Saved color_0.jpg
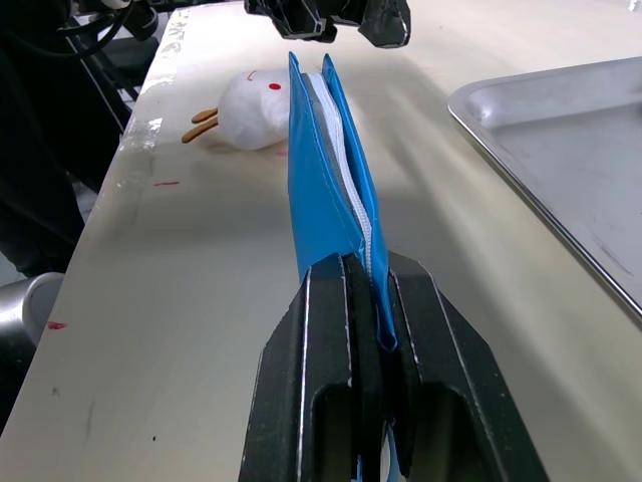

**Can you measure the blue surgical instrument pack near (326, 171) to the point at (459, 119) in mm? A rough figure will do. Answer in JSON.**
{"value_mm": 179}

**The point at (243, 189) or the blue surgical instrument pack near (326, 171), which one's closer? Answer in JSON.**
{"value": "blue surgical instrument pack near (326, 171)"}

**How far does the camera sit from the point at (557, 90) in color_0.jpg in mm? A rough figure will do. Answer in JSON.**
{"value_mm": 286}

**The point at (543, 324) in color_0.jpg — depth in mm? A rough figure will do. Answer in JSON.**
{"value_mm": 158}

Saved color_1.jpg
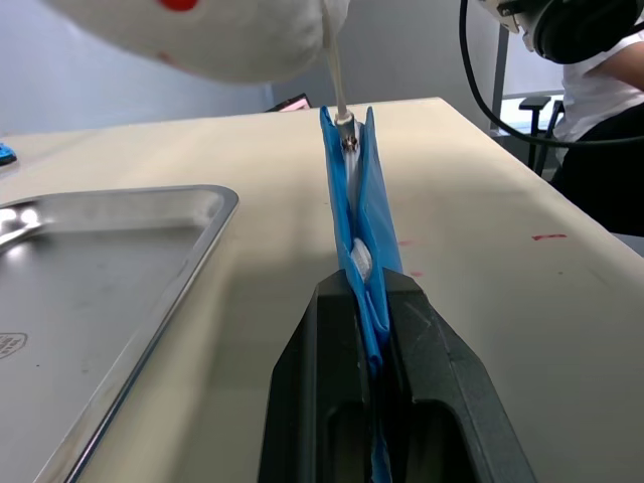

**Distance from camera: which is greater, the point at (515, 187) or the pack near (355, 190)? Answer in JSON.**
{"value": "point at (515, 187)"}

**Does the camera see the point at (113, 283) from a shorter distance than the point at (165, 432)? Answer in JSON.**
{"value": false}

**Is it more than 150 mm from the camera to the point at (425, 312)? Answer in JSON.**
{"value": false}

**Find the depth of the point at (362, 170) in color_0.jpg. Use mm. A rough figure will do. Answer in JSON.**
{"value_mm": 108}

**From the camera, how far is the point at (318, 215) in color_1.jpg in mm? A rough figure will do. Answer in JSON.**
{"value_mm": 296}

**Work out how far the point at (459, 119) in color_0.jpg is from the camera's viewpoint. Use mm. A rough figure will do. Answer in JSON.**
{"value_mm": 258}

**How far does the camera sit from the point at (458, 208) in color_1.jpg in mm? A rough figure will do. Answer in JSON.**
{"value_mm": 286}

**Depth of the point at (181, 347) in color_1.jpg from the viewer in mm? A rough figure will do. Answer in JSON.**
{"value_mm": 187}

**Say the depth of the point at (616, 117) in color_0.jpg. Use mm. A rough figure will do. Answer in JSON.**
{"value_mm": 278}

